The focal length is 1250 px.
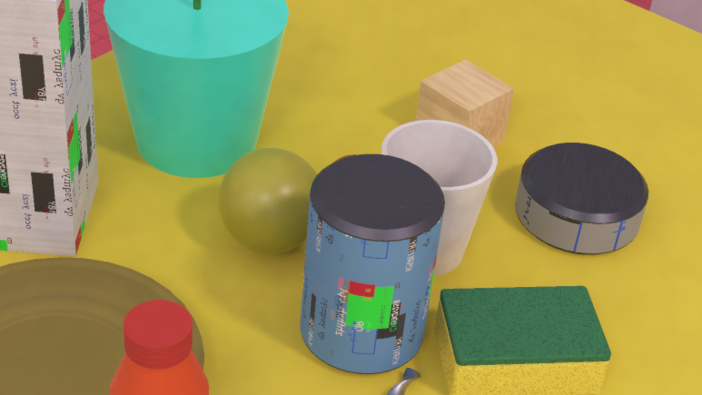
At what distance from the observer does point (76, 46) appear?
73.3 cm

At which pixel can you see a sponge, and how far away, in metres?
(520, 341), 0.709 metres

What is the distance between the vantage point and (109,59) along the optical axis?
37.79 inches

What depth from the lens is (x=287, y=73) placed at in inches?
37.97

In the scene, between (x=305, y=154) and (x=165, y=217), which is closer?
(x=165, y=217)

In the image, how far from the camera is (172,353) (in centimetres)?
54.4

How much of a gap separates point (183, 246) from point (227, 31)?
140mm

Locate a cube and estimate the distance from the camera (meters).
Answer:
(467,100), 0.871 meters

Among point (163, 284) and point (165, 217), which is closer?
point (163, 284)

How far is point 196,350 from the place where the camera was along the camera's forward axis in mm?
708

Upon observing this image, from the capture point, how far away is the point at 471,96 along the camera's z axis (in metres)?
0.875

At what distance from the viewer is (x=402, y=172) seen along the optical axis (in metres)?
0.698

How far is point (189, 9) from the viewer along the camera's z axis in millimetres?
818

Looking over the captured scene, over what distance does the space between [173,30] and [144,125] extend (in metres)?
0.073

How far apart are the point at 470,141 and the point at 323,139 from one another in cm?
14.7

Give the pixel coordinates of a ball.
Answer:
[267, 200]

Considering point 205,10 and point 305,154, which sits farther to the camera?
point 305,154

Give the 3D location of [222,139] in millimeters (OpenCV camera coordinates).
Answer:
(-85, -39, 834)

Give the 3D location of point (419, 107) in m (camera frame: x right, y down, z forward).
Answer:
(0.049, -0.064, 0.898)

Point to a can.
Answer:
(370, 261)

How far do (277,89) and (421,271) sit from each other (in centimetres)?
30.3
